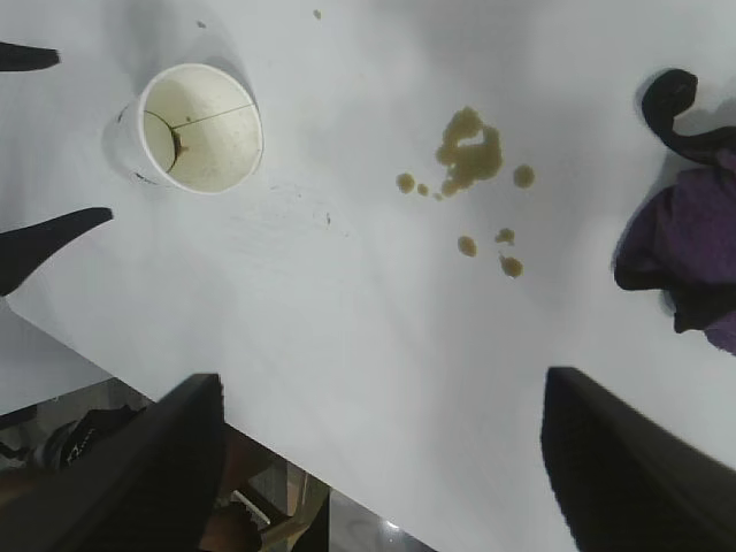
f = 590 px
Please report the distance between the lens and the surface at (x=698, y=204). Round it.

Approx. 22 cm.

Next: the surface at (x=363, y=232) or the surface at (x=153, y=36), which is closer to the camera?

The surface at (x=363, y=232).

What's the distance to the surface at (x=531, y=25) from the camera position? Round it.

Approx. 29 cm.

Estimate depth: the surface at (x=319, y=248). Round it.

Approx. 40 cm.

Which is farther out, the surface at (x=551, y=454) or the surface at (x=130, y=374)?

The surface at (x=130, y=374).

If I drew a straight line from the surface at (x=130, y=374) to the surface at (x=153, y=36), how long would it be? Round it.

Approx. 31 cm.

